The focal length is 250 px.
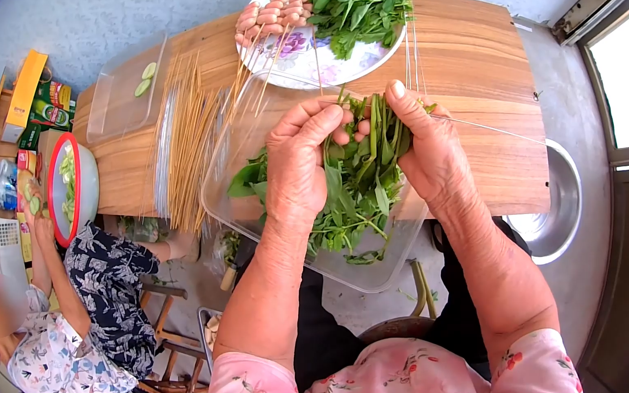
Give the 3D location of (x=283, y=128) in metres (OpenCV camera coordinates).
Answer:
(-0.030, -0.064, 0.233)

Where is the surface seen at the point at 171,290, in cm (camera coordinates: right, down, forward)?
(-59.6, 38.8, 86.5)

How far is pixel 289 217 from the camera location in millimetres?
230

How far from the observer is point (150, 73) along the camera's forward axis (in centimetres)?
52.2

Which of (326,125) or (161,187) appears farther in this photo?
(161,187)

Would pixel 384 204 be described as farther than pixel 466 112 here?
No

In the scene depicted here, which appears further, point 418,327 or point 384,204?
point 418,327

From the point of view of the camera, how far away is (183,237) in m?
0.765

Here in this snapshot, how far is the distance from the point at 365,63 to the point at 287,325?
1.447 ft

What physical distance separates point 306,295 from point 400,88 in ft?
1.005

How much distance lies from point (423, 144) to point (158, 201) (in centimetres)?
57.1

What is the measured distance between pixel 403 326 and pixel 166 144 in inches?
25.77

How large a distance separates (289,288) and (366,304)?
565 millimetres

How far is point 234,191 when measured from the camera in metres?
0.416

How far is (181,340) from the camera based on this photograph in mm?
844

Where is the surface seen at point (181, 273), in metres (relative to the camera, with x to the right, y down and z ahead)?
(-0.539, 0.310, 0.876)

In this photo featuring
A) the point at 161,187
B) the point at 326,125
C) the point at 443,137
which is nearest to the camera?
the point at 443,137

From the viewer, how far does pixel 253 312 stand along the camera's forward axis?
237 mm

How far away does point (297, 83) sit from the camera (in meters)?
0.396

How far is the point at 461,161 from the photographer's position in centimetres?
19.0

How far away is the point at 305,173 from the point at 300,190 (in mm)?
16

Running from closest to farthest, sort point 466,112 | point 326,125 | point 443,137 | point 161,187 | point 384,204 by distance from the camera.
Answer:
point 443,137
point 326,125
point 384,204
point 466,112
point 161,187

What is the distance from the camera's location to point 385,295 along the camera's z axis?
2.327 feet
